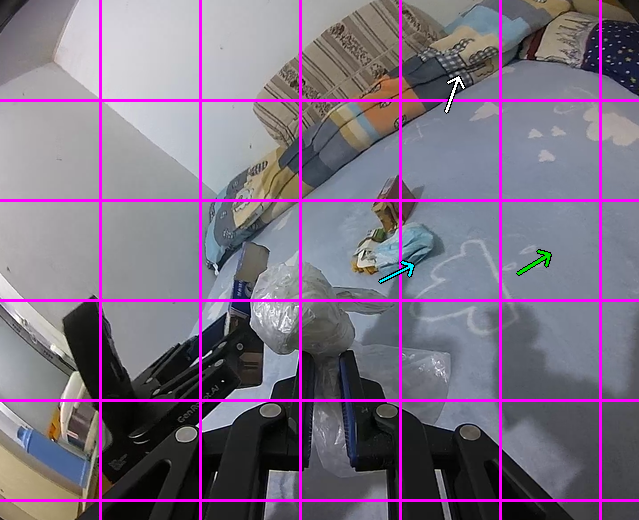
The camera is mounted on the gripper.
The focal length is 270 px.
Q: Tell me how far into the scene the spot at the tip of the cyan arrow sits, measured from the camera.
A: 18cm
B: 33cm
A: B
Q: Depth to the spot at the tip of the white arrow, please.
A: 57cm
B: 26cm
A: A
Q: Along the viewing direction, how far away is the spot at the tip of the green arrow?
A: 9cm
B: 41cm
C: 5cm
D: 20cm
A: D
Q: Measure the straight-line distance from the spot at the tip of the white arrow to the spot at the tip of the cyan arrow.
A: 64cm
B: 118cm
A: A
